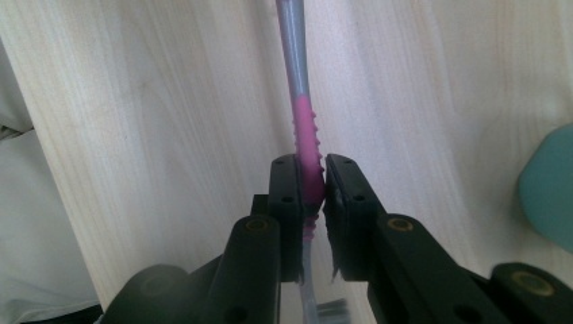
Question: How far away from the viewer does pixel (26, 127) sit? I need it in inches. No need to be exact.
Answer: 12 inches

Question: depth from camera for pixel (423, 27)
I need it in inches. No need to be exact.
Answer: 6 inches

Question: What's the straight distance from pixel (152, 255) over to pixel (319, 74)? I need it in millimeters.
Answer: 145 millimeters

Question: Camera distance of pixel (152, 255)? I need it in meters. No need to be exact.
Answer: 0.18 meters

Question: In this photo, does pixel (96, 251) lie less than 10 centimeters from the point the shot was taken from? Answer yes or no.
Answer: no

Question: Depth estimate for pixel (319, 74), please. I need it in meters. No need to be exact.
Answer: 0.16 meters

